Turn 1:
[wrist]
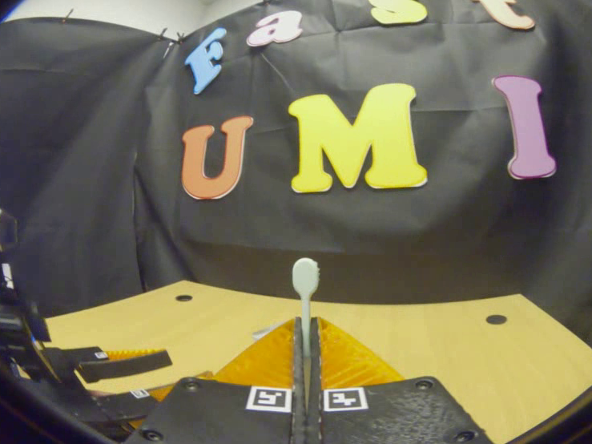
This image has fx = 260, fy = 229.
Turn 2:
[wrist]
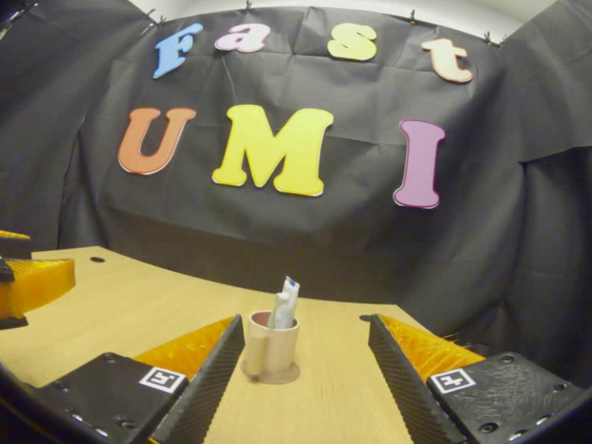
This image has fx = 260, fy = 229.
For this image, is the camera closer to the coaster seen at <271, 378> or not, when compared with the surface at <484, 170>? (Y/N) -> Y.
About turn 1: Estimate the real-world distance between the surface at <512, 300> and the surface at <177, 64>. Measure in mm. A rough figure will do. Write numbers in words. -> One thousand six hundred ninety-eight millimetres.
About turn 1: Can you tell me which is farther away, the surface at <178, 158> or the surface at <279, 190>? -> The surface at <178, 158>.
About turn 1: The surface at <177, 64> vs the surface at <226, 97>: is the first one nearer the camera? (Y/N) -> N.
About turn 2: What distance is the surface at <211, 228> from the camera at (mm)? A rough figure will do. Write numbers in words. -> Seven hundred fifty-seven millimetres.
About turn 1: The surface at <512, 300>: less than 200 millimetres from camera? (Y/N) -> N.
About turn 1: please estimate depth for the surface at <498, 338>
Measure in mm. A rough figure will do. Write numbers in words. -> Three hundred thirty-four millimetres.
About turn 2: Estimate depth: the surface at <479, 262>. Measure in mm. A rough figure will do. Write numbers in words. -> Six hundred fifty-nine millimetres.
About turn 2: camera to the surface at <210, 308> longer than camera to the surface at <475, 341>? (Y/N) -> N.
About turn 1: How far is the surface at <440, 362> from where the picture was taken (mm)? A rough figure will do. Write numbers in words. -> Three hundred twenty-six millimetres.
